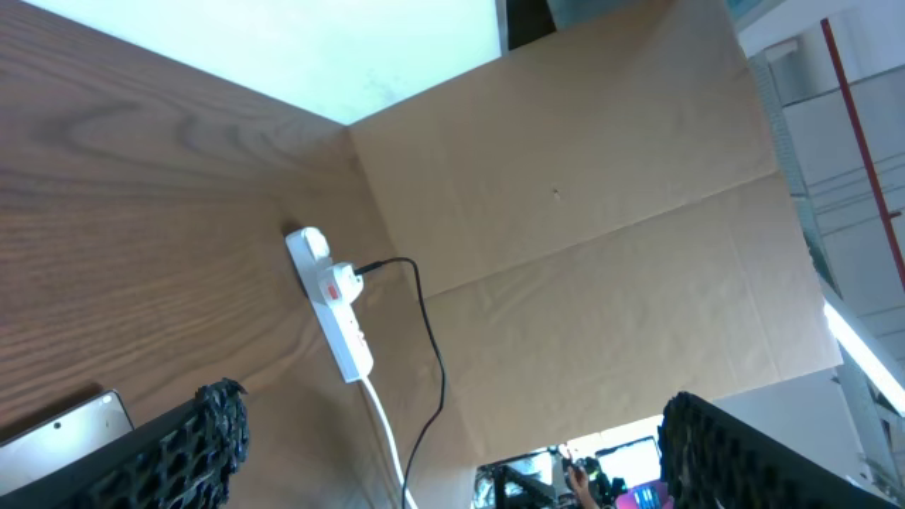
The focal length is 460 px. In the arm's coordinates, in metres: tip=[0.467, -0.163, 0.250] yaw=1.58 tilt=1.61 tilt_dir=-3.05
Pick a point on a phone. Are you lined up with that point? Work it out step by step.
Phone: at (61, 440)
Going straight down, the gripper lands: left of the picture
Offset right in the picture ≈ 0.019 m
Offset up in the picture ≈ 0.120 m
Picture right, in the arm's axes = (cos(yaw), sin(yaw)) = (cos(1.58), sin(1.58)) = (-0.009, 1.000)
Picture up, in the arm's axes = (-sin(yaw), cos(yaw)) = (-1.000, -0.009)
Move = offset right × picture right + offset up × picture up = 0.019 × (-0.009, 1.000) + 0.120 × (-1.000, -0.009) = (-0.120, 0.018) m
Goal = tip + move = (0.467, -0.163) + (-0.120, 0.018) = (0.347, -0.145) m
Length of the move = √((-0.120)² + 0.018²) = 0.121 m
Lined up (within 0.02 m)? 0.121 ≥ 0.02, so no
